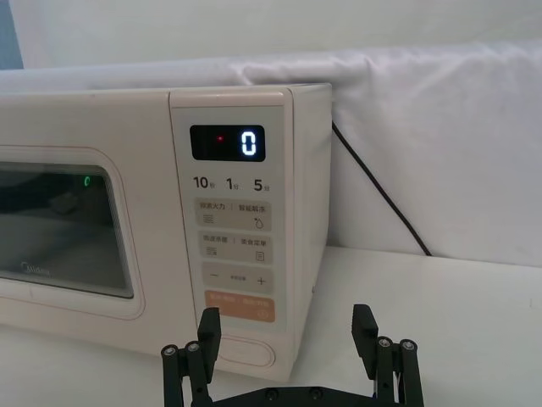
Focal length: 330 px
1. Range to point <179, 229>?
Point <179, 229> sits about 25.7 centimetres away.
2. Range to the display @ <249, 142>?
The display @ <249, 142> sits about 21.9 centimetres away.
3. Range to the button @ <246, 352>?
The button @ <246, 352> sits about 28.3 centimetres away.
